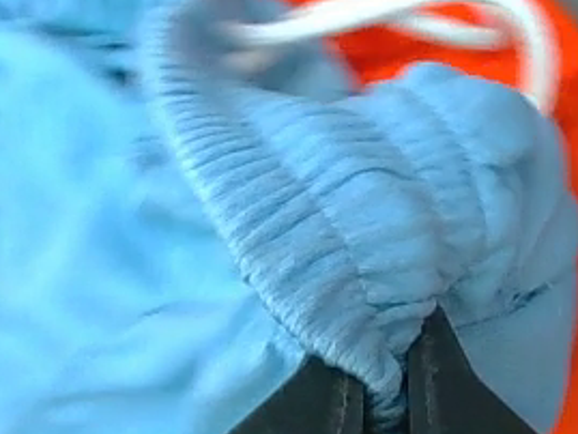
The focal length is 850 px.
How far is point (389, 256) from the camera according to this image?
0.114 meters

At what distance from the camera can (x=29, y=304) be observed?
0.308m

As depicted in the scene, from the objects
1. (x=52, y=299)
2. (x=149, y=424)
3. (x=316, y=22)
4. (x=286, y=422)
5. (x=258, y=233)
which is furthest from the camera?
(x=52, y=299)

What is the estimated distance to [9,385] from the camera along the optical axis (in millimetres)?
311

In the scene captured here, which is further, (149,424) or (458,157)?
(149,424)

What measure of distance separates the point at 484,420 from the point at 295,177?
46mm

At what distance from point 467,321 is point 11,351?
0.725 feet

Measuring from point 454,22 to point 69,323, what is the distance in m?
0.160

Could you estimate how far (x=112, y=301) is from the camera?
285mm

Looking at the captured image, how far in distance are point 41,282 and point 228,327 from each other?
0.086 metres

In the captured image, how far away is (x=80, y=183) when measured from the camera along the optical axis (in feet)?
1.001

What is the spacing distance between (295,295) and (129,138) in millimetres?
199

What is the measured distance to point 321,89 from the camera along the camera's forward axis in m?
0.244

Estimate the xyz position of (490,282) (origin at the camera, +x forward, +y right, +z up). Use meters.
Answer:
(0.133, 0.032, -0.011)

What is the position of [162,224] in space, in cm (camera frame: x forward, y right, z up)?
(28.2, -4.0, -0.2)

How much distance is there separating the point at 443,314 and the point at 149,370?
15.8cm

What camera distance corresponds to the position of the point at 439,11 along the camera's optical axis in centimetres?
24.7

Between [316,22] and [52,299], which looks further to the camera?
[52,299]

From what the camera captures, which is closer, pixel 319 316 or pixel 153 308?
pixel 319 316

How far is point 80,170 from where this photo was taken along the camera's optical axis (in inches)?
12.08

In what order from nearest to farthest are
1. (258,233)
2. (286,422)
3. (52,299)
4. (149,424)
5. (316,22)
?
(286,422) → (258,233) → (316,22) → (149,424) → (52,299)

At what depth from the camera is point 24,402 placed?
0.304m

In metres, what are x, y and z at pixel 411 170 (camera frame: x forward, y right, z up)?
(0.123, 0.018, 0.007)
